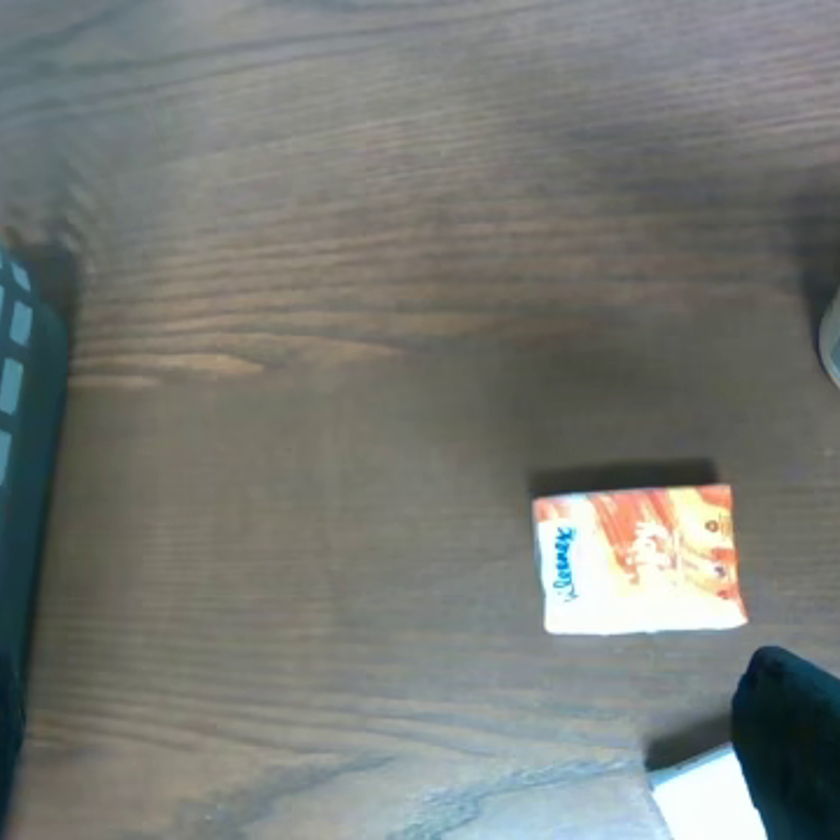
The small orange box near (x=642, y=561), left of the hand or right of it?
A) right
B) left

A) right

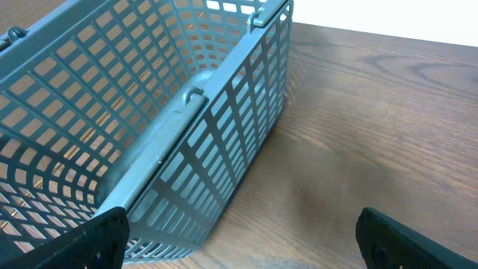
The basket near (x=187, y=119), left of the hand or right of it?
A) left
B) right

A) left

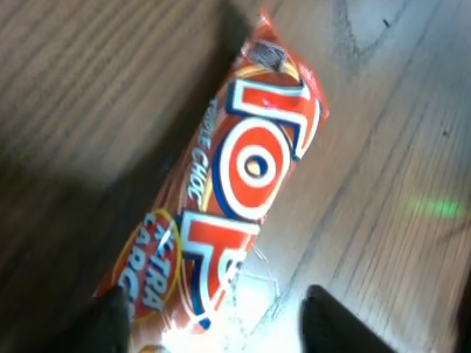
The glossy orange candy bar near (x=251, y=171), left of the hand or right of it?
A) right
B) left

A) right

